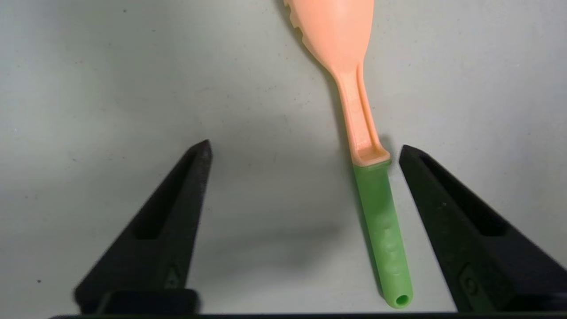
The 3D distance between the point at [311, 126] and the point at [196, 288] comes to 0.09 metres.
The 3D distance between the point at [367, 269] and the point at [198, 47] comes to 0.13 metres.
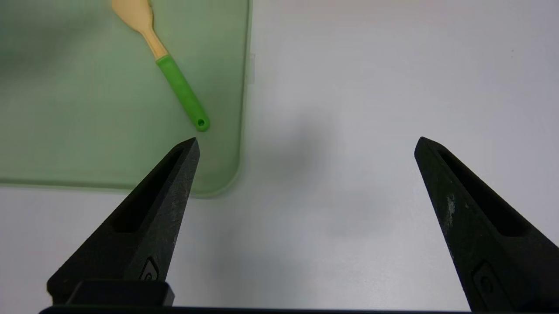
The 3D distance between the point at [345, 122] and the point at [367, 61] comes to 0.06 metres.
The 3D distance between the point at [503, 157] and the point at [58, 97] comes to 0.43 metres.
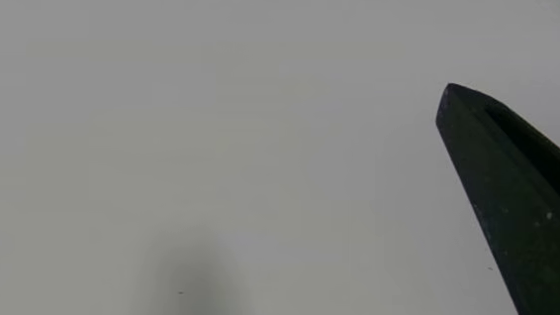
The 3D distance between the point at [113, 116] and the point at [167, 46] comes to 0.05 metres.
The 3D distance between the point at [168, 208] and the point at [358, 308] comes to 0.07 metres.
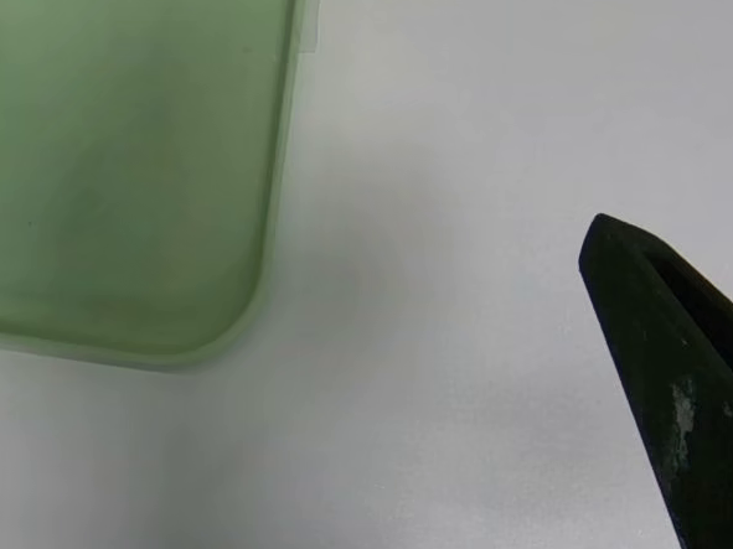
The 3D distance between the point at [626, 245] and the point at [476, 247] comes to 0.15 metres.
The 3D distance between the point at [602, 76] and the point at [158, 29] comes to 0.15 metres.
